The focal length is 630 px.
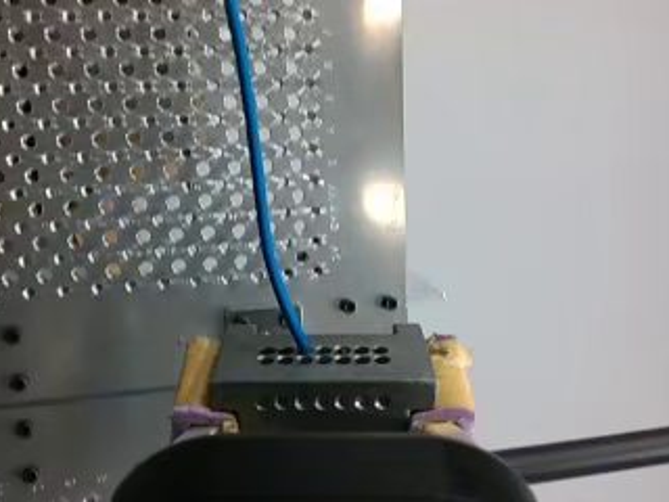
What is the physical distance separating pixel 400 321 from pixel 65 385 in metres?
0.22

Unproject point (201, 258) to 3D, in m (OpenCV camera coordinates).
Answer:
(-0.086, 0.005, 0.404)

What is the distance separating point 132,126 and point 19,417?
0.20 meters

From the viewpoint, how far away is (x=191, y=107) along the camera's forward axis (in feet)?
1.28

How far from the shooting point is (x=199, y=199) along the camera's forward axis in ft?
1.31

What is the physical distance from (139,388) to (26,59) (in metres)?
0.21

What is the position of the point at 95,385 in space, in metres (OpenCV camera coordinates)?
(-0.153, 0.086, 0.398)

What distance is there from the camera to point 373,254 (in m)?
0.43

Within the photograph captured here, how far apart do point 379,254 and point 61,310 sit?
208mm

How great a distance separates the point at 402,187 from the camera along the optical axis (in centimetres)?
42.6

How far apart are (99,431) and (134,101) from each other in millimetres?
211

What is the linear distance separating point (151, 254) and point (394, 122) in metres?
0.18

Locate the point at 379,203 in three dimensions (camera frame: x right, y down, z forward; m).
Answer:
(0.030, -0.032, 0.424)

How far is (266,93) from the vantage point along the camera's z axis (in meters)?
0.40

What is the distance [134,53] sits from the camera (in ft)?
1.24

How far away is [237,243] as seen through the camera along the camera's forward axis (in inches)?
16.05

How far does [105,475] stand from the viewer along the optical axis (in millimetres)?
406

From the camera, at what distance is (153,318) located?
0.40 m
